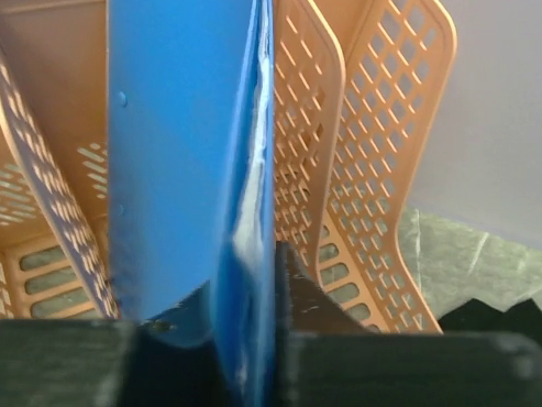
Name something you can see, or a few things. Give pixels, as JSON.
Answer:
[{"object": "blue folder", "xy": [185, 119]}]

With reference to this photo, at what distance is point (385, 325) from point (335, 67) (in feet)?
0.972

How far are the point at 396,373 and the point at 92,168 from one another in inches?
14.11

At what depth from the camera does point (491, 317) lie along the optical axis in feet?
1.481

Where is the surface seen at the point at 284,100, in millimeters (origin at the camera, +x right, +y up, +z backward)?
(10, 75, -312)

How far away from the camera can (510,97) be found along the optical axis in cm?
35.1

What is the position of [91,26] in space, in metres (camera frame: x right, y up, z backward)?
(-0.098, 0.096, -0.236)

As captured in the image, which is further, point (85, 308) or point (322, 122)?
point (85, 308)

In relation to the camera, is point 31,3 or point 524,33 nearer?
point 31,3

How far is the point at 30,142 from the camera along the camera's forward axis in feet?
0.720

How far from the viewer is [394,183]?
1.156ft

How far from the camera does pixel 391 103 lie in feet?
1.066

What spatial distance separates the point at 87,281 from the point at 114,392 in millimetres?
244

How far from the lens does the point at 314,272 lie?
0.366 meters

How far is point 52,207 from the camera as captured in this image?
222 millimetres

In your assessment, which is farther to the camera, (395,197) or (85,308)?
(85,308)

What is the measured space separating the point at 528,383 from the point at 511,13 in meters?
0.336

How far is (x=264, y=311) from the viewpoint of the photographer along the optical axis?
0.283 ft
